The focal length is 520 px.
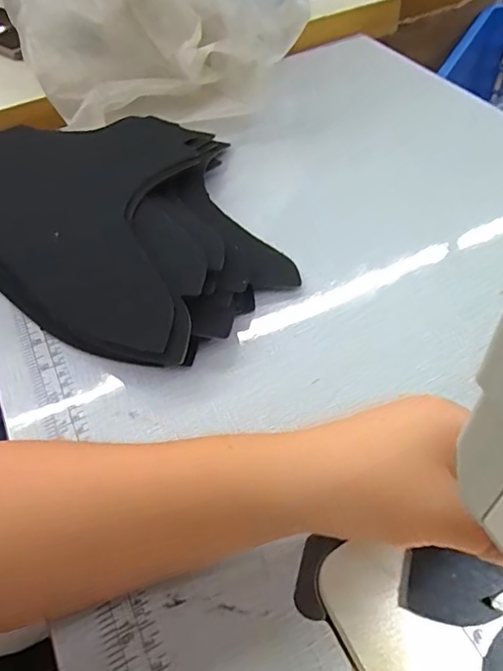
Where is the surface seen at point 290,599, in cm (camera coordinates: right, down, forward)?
(1.9, 13.3, 27.4)

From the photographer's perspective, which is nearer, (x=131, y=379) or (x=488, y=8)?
(x=131, y=379)

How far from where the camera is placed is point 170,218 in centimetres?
39.0

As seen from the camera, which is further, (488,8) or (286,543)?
(488,8)

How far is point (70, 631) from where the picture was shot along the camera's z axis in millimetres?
270

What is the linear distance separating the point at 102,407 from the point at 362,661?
0.206 m

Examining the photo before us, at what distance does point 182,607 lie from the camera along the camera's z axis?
275 millimetres

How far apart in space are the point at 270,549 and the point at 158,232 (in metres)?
0.230

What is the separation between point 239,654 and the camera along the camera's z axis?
26.4cm

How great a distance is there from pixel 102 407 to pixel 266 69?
15.48 inches

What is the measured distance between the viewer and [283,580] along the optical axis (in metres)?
0.278

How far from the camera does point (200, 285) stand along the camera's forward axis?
13.98 inches

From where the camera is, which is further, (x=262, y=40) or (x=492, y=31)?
(x=492, y=31)

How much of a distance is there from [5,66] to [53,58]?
16.6 centimetres

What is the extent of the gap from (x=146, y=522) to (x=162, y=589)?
6.3cm

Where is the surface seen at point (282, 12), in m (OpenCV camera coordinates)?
(0.031, -0.325, 0.497)

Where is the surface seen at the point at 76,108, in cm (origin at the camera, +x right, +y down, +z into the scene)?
(-19.2, -24.8, 54.2)

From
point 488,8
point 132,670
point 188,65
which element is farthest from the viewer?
point 488,8

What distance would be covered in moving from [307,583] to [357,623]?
0.029m

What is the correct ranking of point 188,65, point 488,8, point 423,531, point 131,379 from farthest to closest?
point 488,8
point 188,65
point 131,379
point 423,531

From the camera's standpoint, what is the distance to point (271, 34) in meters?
0.522

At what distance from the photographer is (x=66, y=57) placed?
21.27 inches

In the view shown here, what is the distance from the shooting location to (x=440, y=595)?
268 mm
